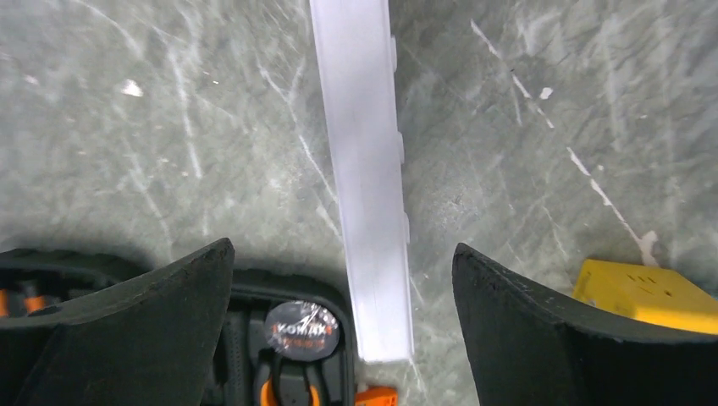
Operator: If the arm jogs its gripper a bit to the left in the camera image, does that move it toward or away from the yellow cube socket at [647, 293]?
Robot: away from
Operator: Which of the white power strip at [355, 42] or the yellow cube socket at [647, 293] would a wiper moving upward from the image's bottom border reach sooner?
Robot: the yellow cube socket
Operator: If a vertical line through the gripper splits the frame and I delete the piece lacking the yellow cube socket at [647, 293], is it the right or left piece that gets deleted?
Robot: left
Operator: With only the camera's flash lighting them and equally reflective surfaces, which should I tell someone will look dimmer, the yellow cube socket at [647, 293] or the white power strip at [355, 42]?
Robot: the yellow cube socket
